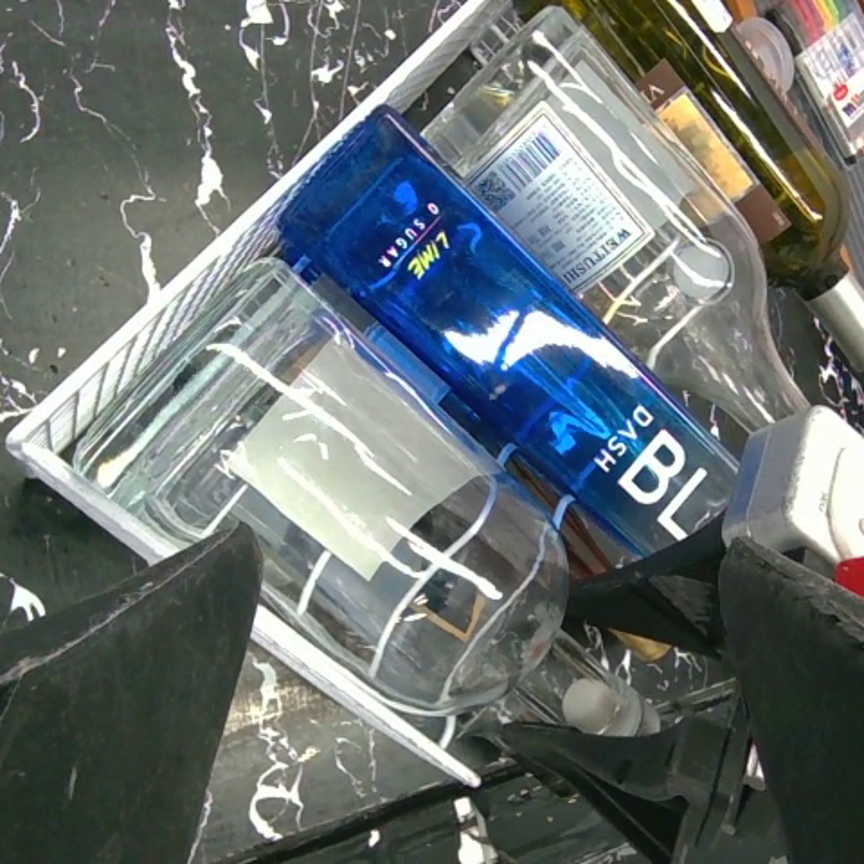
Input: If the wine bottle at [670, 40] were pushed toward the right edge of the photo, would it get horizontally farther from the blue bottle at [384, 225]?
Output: yes
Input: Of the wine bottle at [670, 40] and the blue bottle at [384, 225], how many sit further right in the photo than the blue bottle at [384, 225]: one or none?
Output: one
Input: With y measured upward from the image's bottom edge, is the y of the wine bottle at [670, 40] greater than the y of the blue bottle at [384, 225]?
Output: yes
